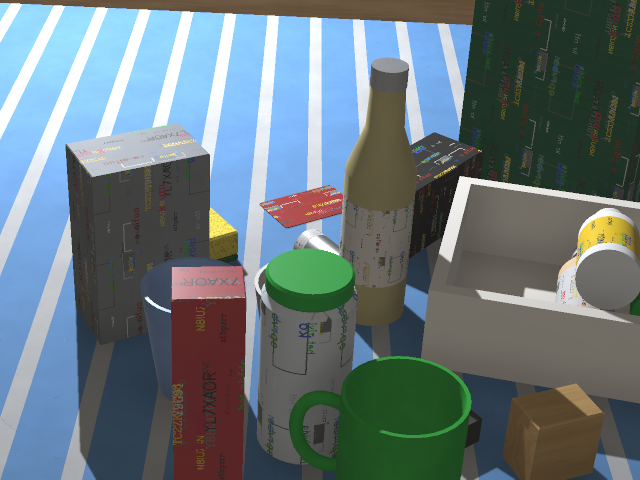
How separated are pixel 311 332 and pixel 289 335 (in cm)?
1.6

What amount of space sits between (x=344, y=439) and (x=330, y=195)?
46.9 centimetres

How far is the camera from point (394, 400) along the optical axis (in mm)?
892

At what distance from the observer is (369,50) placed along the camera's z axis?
160.2cm

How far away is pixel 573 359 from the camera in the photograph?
99.6cm

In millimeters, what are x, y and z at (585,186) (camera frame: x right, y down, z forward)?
(253, -51, 1185)

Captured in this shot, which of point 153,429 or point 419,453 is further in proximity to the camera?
point 153,429

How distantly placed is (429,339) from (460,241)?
14.1cm

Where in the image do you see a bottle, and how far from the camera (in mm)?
(380, 199), 1011 mm

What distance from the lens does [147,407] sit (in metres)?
0.968

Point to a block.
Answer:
[553,434]

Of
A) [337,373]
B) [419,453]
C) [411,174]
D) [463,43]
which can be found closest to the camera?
[419,453]

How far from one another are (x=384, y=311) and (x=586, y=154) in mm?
261

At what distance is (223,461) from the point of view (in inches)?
32.99

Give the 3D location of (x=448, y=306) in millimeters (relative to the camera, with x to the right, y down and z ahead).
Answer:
(103, 53, 997)

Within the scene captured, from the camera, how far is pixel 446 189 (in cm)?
118.1

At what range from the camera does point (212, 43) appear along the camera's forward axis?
1596 mm

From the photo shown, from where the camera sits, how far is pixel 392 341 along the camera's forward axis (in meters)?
1.059

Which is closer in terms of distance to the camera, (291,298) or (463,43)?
(291,298)
